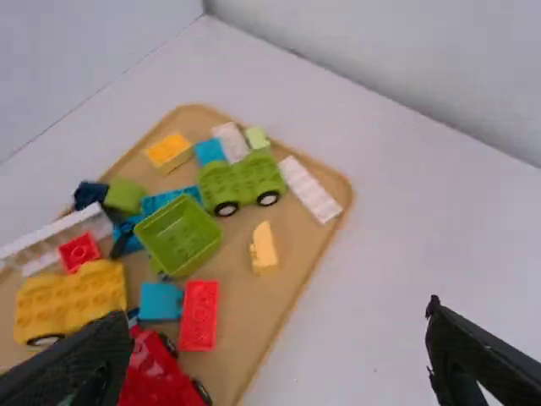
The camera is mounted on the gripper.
Is the closest approach of the TCP's axis to the white block seen at (x=308, y=187) within 5 cm? True or false? Answer: False.
How much more must the gripper move forward for its fingers to be level with the blue block seen at (x=161, y=300)? Round it. Answer: Roughly 16 cm.
Can you confirm the flat red block seen at (x=200, y=315) lies to the right of the end effector? True or false? Answer: False.
Which is closer to your fingertips, the green open-topped box seen at (x=179, y=236) or the small red block seen at (x=79, y=251)? Answer: The green open-topped box.
How far sideways must you move the gripper to be aligned with the tan tray seen at (x=241, y=314)? Round it. Answer: 4 cm to the left.
Along the line the hand is pointing, how far ahead of the fingertips does the yellow wheeled block seen at (x=72, y=299) lie? Round it. Answer: Roughly 16 cm.
